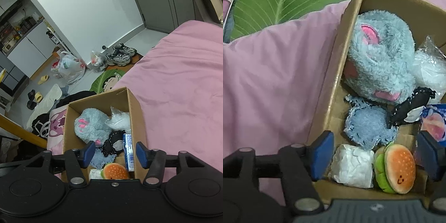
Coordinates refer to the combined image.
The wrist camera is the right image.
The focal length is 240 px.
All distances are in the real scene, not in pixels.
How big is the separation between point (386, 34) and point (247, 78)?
15.6 cm

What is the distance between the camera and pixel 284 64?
0.850 ft

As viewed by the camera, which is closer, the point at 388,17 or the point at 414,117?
the point at 388,17

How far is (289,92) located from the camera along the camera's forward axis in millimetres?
252

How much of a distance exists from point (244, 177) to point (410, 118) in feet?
0.701

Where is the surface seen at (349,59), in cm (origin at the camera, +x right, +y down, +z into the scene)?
(1.4, -4.9, 22.0)

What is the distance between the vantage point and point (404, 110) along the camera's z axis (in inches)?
9.52

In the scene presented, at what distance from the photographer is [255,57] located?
254 mm

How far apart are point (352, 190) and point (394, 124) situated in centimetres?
8.5

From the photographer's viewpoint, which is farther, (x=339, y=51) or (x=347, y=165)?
(x=347, y=165)

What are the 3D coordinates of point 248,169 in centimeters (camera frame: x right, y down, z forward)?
(-3.4, 2.3, 8.5)

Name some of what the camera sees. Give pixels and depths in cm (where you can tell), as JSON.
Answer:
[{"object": "clear plastic bag", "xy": [431, 66]}, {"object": "burger plush", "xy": [396, 167], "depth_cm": 22.5}, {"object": "white packet", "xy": [351, 163], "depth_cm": 23.2}, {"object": "pink bedspread", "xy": [236, 84], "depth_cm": 24.1}, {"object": "blue fuzzy cloth", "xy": [368, 124], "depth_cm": 24.0}, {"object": "fluffy blue-grey plush", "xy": [379, 58], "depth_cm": 21.6}]

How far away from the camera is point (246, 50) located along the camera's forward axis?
256 millimetres

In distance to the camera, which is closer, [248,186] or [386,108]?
[248,186]

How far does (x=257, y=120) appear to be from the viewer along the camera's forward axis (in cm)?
24.0

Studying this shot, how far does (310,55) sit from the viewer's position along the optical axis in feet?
0.869

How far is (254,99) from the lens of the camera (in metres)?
0.242

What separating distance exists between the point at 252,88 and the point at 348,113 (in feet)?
0.360
